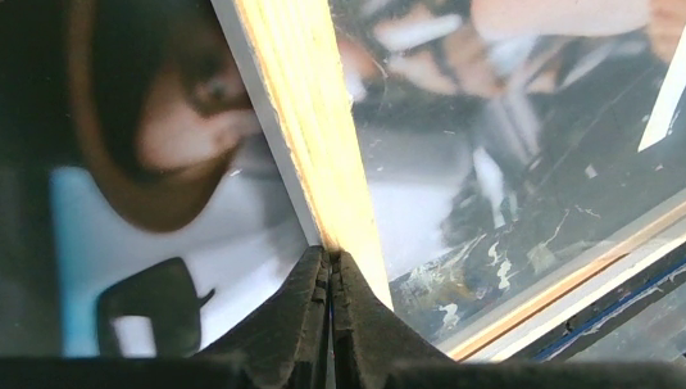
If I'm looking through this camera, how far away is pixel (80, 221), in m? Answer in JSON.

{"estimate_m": 0.123}

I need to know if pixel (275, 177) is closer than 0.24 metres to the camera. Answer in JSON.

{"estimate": true}

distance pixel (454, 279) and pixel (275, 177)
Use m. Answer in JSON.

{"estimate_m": 0.126}

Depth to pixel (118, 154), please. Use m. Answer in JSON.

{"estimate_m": 0.117}

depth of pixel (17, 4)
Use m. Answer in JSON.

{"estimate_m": 0.089}

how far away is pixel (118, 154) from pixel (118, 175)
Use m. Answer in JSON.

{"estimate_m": 0.006}

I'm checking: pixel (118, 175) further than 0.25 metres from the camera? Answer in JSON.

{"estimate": false}

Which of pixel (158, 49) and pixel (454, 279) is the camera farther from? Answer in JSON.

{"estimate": "pixel (454, 279)"}

